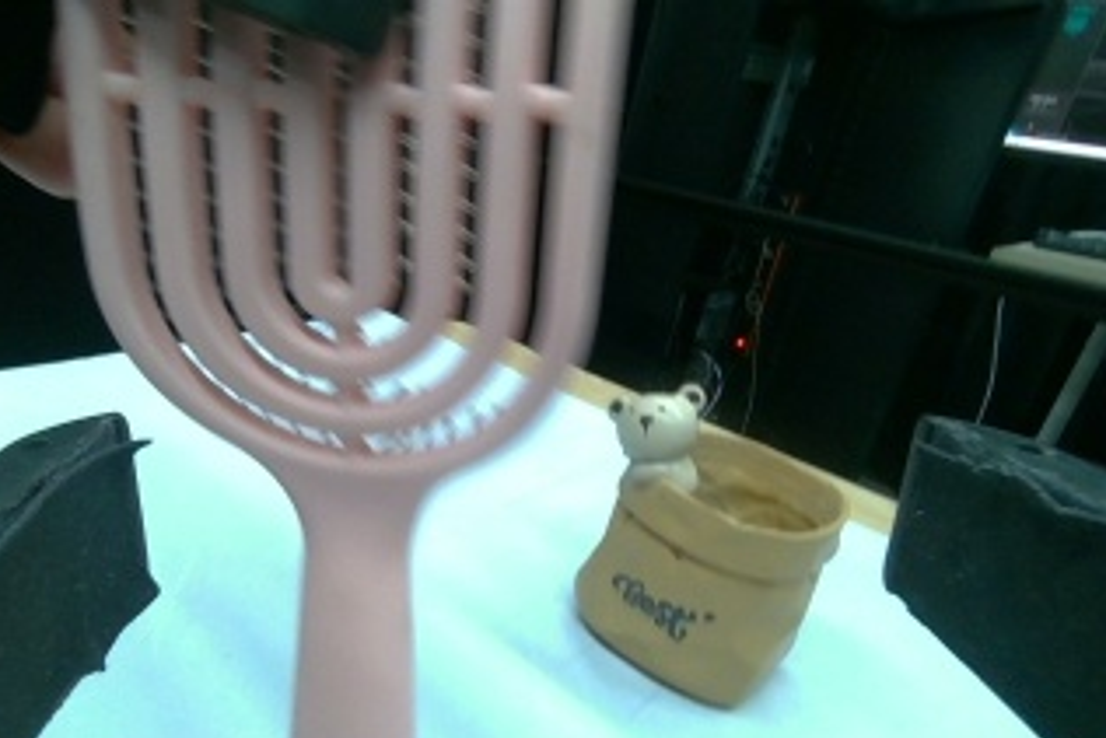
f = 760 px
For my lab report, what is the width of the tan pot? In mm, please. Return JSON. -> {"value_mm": 73}
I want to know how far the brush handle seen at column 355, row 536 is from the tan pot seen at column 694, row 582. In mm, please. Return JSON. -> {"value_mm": 187}
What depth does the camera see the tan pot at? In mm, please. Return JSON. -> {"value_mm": 257}
